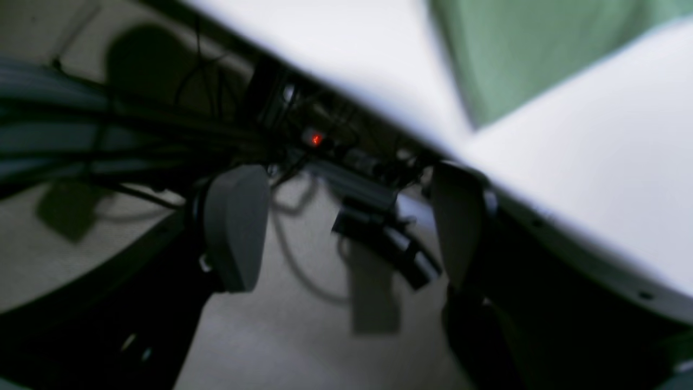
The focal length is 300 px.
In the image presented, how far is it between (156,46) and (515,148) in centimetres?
68.2

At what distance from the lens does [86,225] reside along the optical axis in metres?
0.612

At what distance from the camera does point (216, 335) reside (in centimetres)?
70.8

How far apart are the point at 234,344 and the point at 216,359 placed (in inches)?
2.36

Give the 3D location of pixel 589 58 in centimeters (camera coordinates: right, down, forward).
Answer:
(11.7, -6.6, 14.2)

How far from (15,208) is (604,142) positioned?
36.36 inches

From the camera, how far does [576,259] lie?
60 mm

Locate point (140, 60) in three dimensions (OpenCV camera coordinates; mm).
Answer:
(-408, -266, 580)

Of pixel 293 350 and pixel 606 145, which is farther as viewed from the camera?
pixel 293 350

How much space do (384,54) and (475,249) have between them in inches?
4.06

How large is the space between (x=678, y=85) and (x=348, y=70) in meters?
0.170

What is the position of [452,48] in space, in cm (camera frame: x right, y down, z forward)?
(4.9, -6.9, 13.9)

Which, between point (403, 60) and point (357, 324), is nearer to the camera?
point (403, 60)

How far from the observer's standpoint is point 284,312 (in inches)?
28.13

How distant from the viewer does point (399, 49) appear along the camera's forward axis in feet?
0.464

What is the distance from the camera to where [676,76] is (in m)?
0.148

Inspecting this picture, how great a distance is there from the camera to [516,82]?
0.141 m

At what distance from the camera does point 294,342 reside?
0.732 m

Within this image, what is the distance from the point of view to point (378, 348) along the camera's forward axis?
76.1 cm

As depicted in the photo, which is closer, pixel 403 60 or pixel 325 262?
pixel 403 60

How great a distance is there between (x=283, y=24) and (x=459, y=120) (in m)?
0.096
